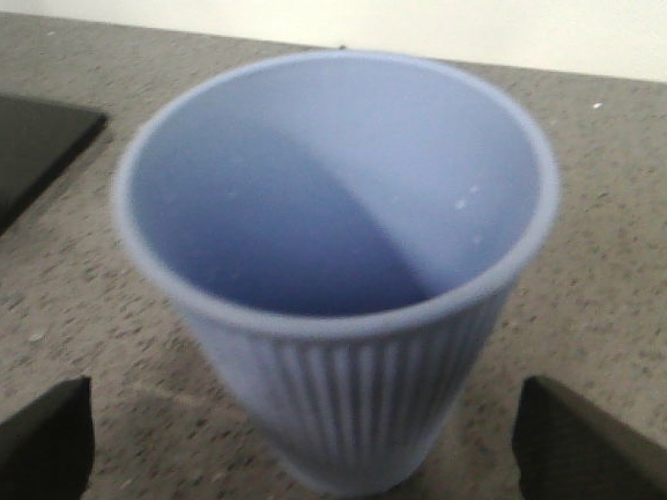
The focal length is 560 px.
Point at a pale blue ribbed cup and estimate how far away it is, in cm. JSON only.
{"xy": [338, 213], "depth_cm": 15.5}
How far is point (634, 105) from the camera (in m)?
0.289
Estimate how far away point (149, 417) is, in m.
0.195
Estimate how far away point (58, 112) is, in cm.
31.2
